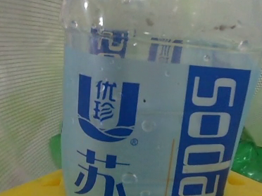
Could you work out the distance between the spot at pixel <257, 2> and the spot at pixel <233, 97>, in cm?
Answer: The spot at pixel <257, 2> and the spot at pixel <233, 97> are 2.3 cm apart.
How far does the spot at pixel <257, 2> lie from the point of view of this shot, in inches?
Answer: In this image, the depth of the spot at pixel <257, 2> is roughly 2.4 in.
